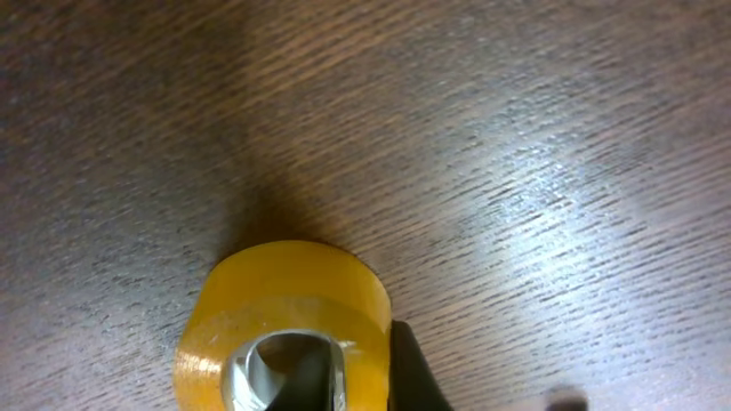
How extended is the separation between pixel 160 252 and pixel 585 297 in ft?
0.355

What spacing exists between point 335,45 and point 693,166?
83mm

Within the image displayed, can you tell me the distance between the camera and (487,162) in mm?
78

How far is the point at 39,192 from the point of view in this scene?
72 millimetres

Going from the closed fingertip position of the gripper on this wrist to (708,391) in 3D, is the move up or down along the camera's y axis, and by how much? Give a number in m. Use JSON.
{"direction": "down", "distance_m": 0.030}

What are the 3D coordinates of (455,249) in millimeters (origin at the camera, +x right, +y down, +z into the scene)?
(22, 11, 88)

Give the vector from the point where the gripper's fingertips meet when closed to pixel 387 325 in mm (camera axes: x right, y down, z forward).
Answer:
(6, -7, -9)

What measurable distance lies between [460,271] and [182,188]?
0.217 ft

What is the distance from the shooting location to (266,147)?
7.2 centimetres

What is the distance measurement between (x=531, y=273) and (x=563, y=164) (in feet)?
0.099

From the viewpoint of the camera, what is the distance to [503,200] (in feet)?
0.270

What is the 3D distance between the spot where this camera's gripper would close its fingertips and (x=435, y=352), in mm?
25

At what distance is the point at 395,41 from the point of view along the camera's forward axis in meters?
0.065

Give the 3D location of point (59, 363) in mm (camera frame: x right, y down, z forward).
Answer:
(-79, 42, 96)

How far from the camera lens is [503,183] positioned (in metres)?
0.080

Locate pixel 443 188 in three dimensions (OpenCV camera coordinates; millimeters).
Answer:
(18, -3, 80)

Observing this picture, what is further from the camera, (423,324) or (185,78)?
(423,324)

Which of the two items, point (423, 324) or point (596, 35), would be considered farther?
point (423, 324)

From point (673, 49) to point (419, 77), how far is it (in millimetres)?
49

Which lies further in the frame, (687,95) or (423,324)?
(423,324)

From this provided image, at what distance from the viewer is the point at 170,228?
0.079m

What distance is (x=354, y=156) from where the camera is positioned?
0.245ft

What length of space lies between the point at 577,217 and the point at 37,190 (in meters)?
0.116

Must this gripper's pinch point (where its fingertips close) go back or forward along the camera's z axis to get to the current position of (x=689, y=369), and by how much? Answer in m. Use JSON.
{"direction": "forward", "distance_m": 0.027}

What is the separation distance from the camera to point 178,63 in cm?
6.3
